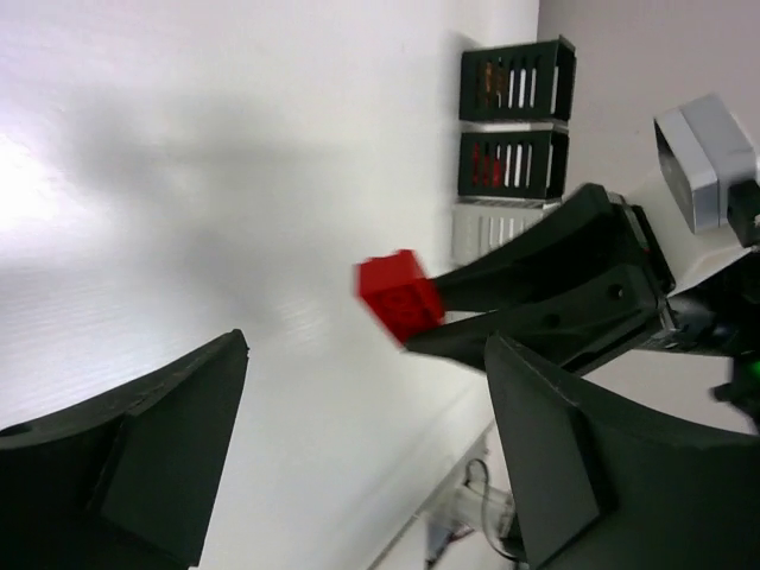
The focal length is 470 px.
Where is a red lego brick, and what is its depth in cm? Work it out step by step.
Pixel: (394, 287)
Edge pixels: (371, 309), (428, 280)
Apparent size = √((428 - 371)² + (309 - 280)²) = 64 px
True size ≈ 3.3 cm
Depth = focal length × true size / apparent size = 470 × 3.3 / 64 = 24.2 cm
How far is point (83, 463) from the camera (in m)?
0.071
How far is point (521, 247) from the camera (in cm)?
25.1
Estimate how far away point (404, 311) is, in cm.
24.5
